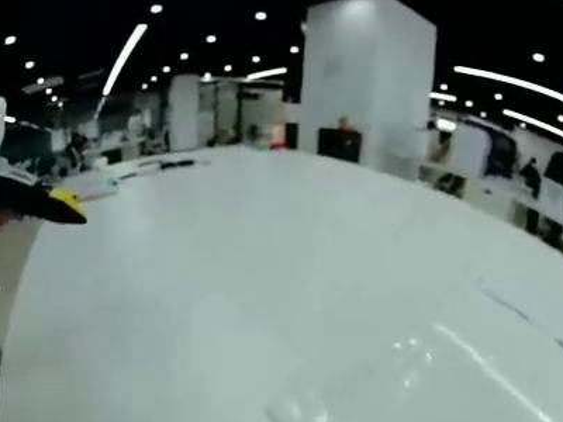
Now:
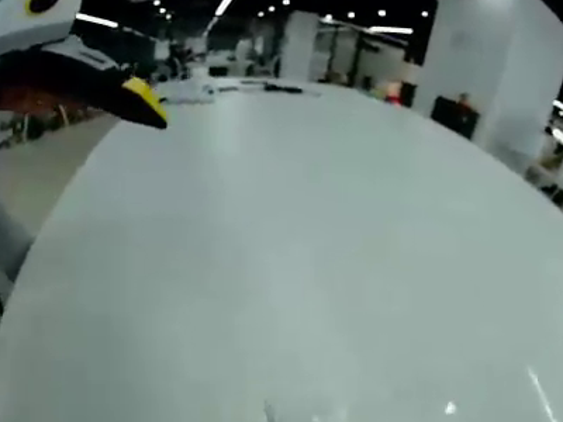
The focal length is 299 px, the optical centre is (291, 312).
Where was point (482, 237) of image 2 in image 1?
[371, 244]
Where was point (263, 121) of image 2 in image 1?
[167, 199]
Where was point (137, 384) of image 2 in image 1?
[127, 421]
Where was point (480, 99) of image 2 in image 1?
[358, 118]
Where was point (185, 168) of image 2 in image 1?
[112, 255]
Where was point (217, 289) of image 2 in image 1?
[167, 341]
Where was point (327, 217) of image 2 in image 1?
[236, 268]
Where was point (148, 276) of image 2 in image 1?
[111, 345]
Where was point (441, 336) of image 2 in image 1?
[347, 327]
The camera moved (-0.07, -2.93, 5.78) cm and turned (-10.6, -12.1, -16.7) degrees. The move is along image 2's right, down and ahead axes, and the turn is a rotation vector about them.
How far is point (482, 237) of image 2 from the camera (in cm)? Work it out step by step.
Same point in image 1: (371, 244)
Lens distortion: too large to triangulate
Depth ≈ 31.7 cm
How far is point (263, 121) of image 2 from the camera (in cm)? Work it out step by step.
Same point in image 1: (167, 199)
Lens distortion: too large to triangulate
Depth ≈ 49.5 cm
